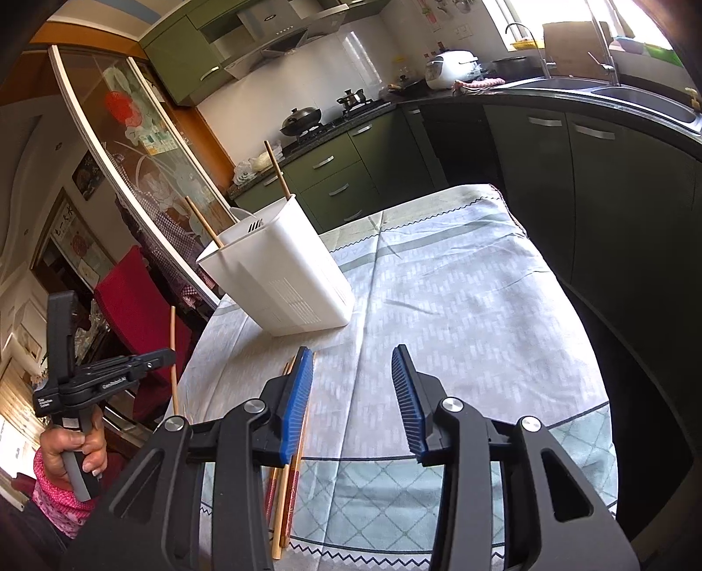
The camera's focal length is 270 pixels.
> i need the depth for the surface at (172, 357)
Approximately 9.9 in.
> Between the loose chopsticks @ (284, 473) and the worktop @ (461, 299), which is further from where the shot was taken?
The worktop.
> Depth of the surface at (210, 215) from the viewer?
Approximately 52.2 in.
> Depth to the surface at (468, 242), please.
Approximately 12.9 in.
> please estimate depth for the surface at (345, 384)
Approximately 10.5 in.
